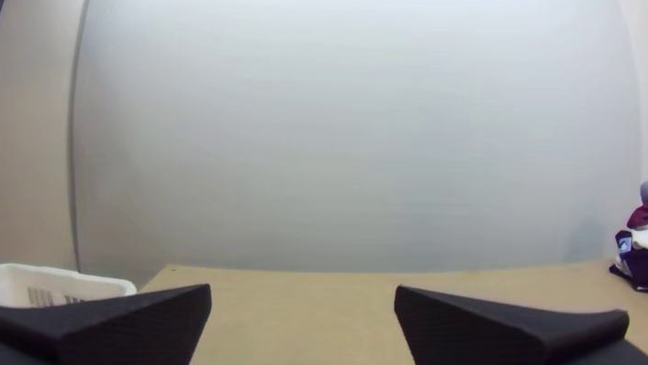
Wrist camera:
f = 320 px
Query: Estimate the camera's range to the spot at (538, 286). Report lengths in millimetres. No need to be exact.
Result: 474 mm
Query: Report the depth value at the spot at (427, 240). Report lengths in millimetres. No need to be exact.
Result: 695 mm
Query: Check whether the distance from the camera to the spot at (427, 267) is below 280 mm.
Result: no
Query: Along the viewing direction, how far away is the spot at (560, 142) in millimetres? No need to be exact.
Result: 694 mm
